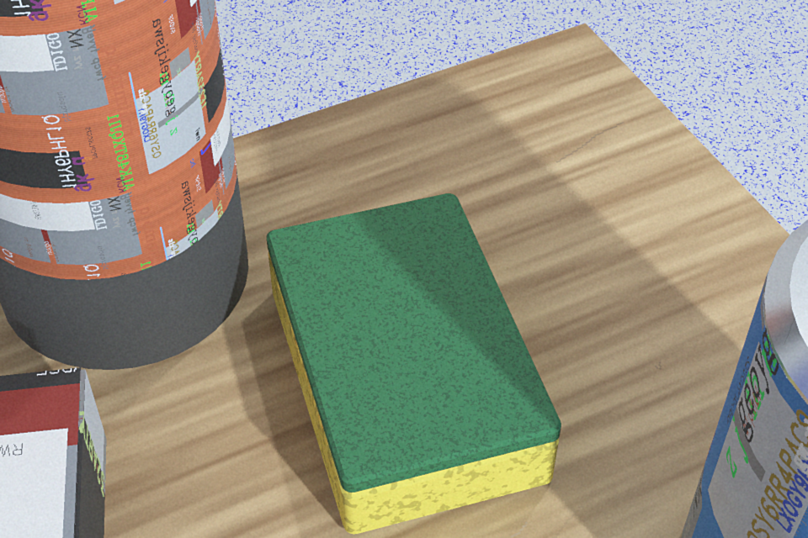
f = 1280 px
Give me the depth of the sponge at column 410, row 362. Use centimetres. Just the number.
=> 33.8
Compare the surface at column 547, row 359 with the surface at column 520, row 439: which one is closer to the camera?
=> surface at column 520, row 439
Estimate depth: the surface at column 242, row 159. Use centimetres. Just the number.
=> 42.9
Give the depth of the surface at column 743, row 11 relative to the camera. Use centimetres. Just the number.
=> 202.6
